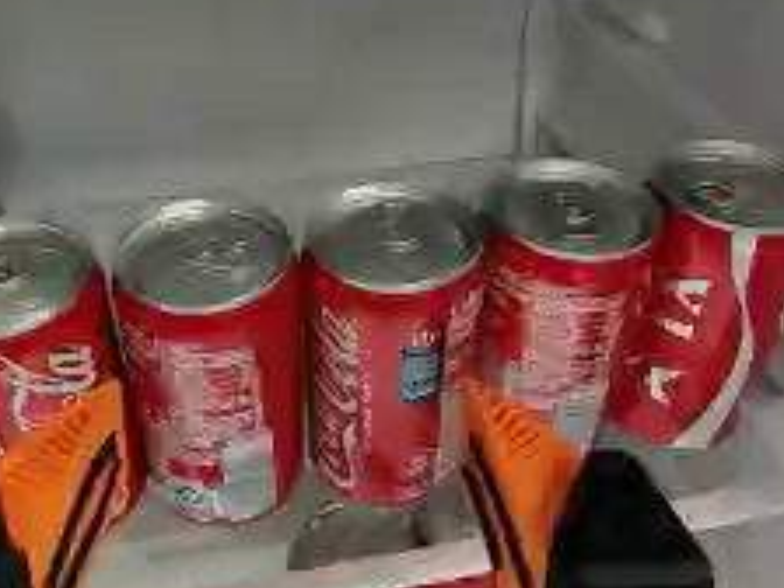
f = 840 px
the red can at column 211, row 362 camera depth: 24.0 centimeters
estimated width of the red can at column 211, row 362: 5.1 centimeters
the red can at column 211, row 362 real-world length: 10.9 centimeters
